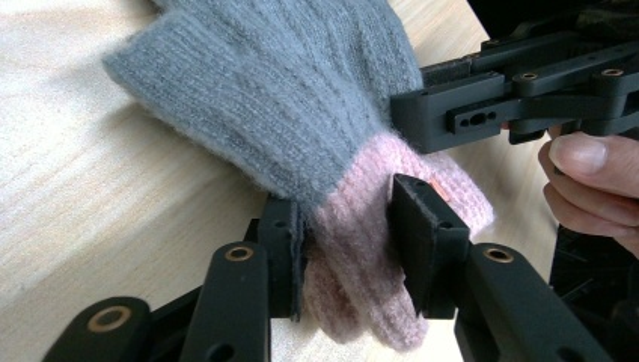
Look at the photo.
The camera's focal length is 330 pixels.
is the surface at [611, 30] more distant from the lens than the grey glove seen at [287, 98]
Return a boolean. True
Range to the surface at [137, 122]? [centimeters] Around 9.9 cm
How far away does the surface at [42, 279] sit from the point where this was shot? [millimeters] Around 78 mm
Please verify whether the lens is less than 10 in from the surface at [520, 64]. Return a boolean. True
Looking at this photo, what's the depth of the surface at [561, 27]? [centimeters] Around 15.4 cm
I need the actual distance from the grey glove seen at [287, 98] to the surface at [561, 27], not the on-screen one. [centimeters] Around 15.2 cm
